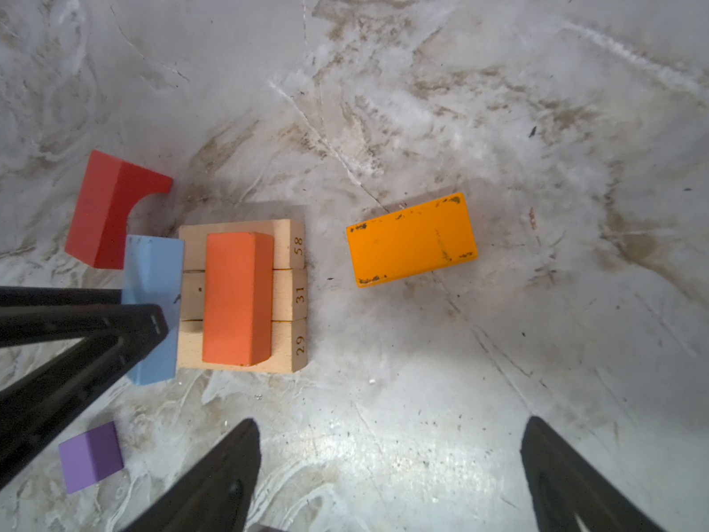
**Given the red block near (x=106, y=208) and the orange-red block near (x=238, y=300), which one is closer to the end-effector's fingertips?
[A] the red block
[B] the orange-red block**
[B]

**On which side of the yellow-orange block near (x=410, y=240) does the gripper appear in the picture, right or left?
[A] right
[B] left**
[B]

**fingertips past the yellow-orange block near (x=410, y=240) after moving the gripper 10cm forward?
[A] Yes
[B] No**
[A]

